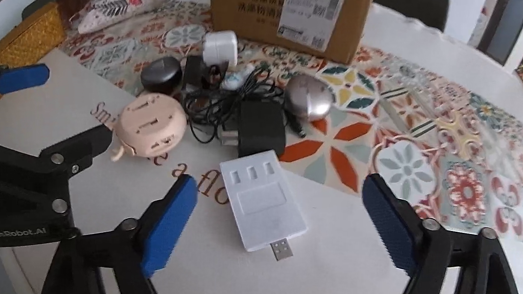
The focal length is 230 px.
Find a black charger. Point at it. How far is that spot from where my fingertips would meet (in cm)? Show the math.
Where the fingertips would meet: pixel (281, 177), depth ≈ 12.9 cm
Black charger: pixel (261, 129), depth ≈ 19.7 cm
Ahead = object depth - fingertip depth = 19.7 - 12.9 = 6.8 cm
Right of the fingertips ≈ -1.6 cm
Down from the fingertips ≈ -2.3 cm
Straight-line distance = √(ahead² + right² + down²) = √(6.8² + (-1.6)² + (-2.3)²) = 7.4 cm
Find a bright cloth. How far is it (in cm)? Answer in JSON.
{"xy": [445, 140], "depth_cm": 24.1}
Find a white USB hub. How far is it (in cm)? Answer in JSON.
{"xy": [265, 204], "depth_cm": 16.2}
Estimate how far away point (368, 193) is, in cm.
10.2
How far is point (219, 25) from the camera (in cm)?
35.1
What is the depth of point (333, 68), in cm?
32.0
